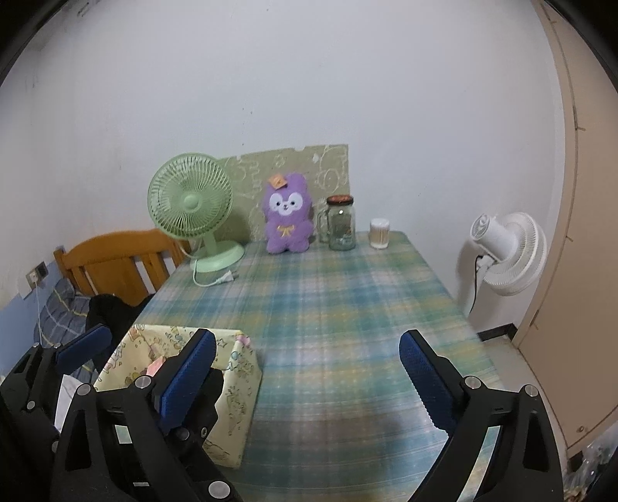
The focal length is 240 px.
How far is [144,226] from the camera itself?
0.718m

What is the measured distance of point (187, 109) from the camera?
0.533m

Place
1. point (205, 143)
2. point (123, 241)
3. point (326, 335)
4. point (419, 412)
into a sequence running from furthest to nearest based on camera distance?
point (123, 241) > point (205, 143) > point (326, 335) > point (419, 412)

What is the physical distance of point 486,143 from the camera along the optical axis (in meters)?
0.552

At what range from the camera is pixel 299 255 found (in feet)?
2.075

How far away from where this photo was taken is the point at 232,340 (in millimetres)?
276

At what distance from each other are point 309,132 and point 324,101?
4.00 inches

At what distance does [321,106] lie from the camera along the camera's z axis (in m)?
0.548

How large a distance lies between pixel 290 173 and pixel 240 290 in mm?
362

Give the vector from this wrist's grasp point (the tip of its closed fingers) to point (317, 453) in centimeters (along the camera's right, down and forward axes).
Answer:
(1.1, 18.1, 8.2)

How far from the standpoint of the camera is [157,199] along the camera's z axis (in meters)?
0.452

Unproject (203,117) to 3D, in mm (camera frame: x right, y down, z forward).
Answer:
(-304, -435, 552)

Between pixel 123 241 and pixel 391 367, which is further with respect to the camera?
pixel 123 241

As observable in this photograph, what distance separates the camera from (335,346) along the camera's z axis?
360mm

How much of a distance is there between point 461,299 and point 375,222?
0.615 meters

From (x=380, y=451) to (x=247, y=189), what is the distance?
697mm

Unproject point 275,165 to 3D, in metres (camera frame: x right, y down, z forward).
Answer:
(-0.090, -0.288, 0.638)

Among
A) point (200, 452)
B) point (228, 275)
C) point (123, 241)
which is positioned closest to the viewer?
point (200, 452)

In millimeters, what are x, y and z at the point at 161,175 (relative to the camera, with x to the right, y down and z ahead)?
(-324, -202, 431)

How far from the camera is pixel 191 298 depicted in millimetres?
508

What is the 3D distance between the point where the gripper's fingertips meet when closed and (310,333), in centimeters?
27.2

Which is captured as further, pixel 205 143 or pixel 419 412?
pixel 205 143

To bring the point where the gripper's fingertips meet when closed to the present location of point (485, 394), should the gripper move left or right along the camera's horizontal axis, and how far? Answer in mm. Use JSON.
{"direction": "right", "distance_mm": 59}

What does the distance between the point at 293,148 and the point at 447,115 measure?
49.5 centimetres

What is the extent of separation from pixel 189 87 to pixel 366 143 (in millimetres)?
562

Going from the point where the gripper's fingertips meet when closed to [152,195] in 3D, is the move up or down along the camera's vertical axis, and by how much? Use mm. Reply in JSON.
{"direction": "up", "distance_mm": 198}
